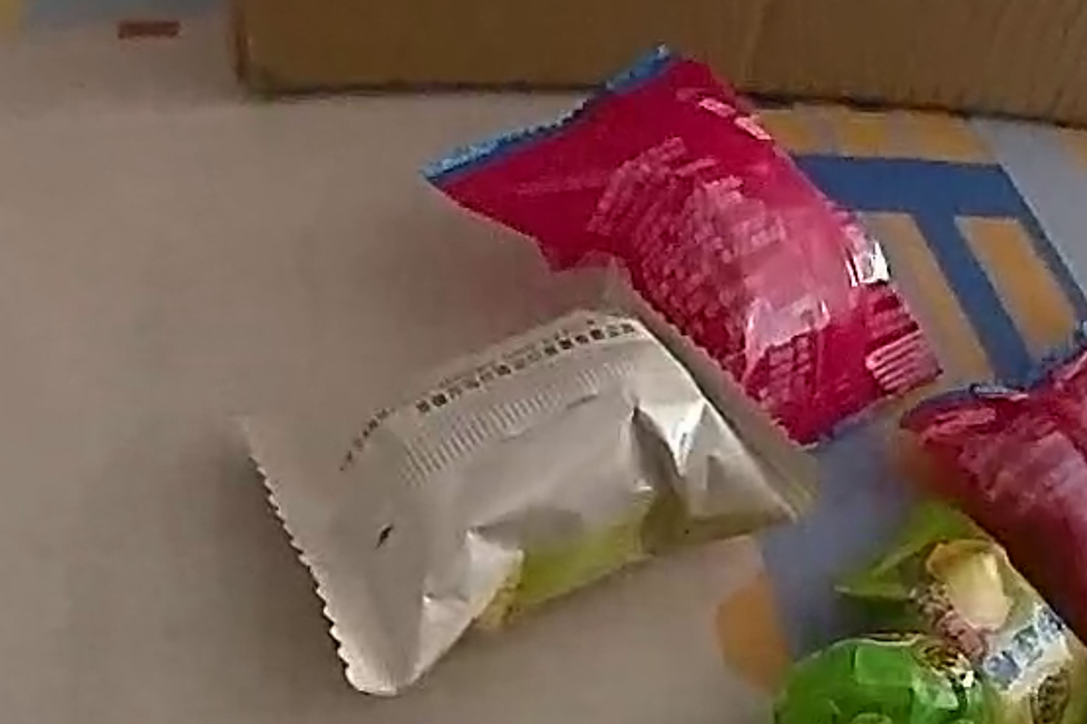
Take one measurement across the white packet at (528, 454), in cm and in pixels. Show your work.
Actual size ≈ 3.3 cm
Edge pixels: (483, 350), (586, 587)
Size in the image = √((586 - 483)² + (587 - 350)²) = 258 px
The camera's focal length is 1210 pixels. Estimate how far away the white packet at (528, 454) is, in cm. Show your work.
Depth = focal length · actual size / size in the image = 1210 · 3.3 / 258 = 15.5 cm
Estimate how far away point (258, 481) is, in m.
0.172
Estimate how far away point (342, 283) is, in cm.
19.6
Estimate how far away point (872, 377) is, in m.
0.184
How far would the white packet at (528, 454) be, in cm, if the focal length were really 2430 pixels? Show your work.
Depth = focal length · actual size / size in the image = 2430 · 3.3 / 258 = 31.1 cm
